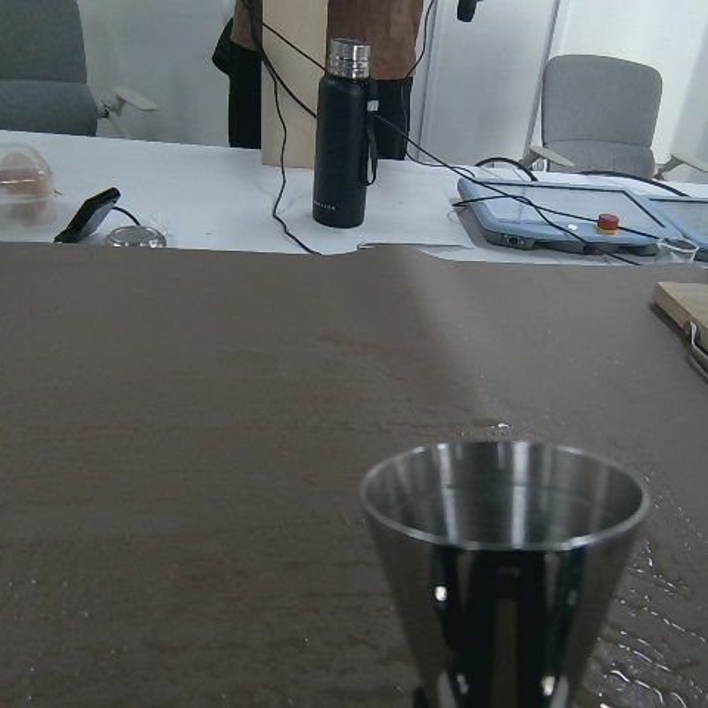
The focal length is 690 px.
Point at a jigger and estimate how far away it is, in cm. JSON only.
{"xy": [500, 611], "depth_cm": 14.6}
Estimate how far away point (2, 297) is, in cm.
44.4
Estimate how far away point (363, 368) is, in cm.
43.1
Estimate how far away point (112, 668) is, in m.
0.24
